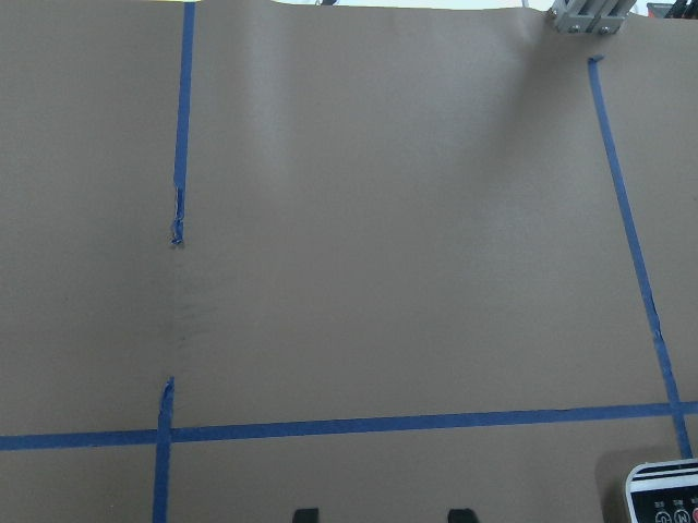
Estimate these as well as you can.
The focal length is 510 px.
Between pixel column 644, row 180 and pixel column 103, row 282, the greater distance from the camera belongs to pixel column 644, row 180.
